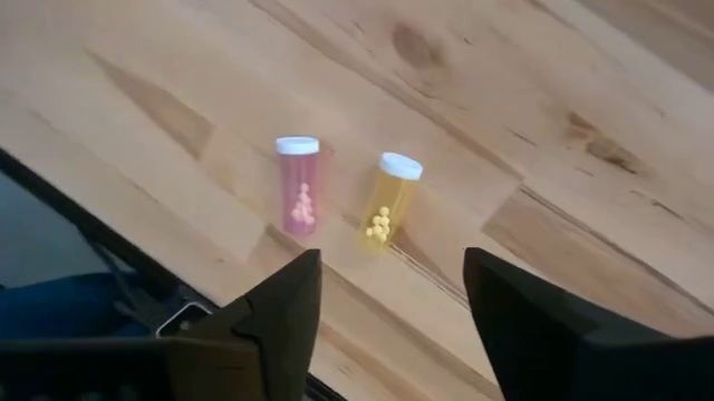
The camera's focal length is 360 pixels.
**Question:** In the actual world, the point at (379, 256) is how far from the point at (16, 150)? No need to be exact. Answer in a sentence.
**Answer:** The estimated distance from the point at (16, 150) to the point at (379, 256) is 32 cm.

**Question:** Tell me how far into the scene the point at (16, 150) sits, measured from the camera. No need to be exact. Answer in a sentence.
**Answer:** Measured from the camera, the point at (16, 150) is 31 cm away.

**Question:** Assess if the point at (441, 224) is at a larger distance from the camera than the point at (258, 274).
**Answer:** no

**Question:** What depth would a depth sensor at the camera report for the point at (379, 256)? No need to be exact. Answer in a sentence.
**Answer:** Relative to the camera, the point at (379, 256) sits at a depth of 26 cm.

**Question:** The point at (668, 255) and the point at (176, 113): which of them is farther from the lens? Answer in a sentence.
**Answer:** Looking at the point at (668, 255) and the point at (176, 113), the one further back is the point at (176, 113).

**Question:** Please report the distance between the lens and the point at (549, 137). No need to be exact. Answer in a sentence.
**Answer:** From the lens, the point at (549, 137) is about 21 cm away.

